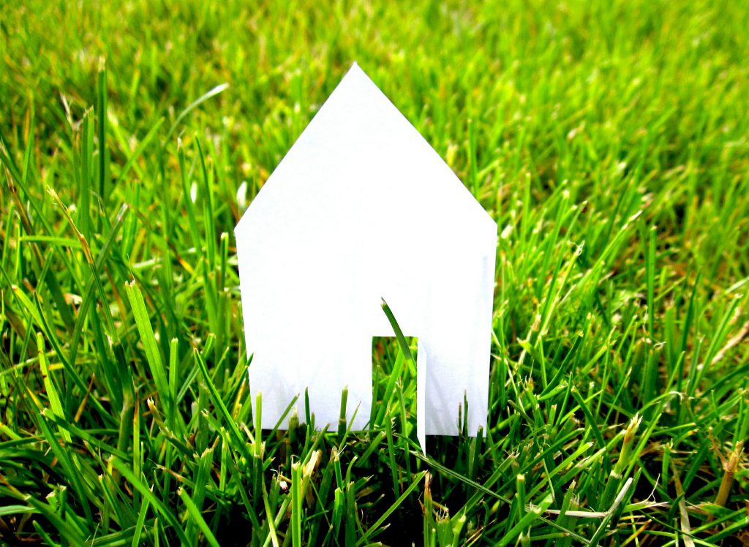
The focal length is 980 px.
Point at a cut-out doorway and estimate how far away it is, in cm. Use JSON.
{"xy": [394, 385], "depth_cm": 27.9}
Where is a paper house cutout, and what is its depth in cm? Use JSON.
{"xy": [361, 259], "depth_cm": 24.8}
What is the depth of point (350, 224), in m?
0.244
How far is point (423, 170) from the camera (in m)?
0.237
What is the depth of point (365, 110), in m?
0.233
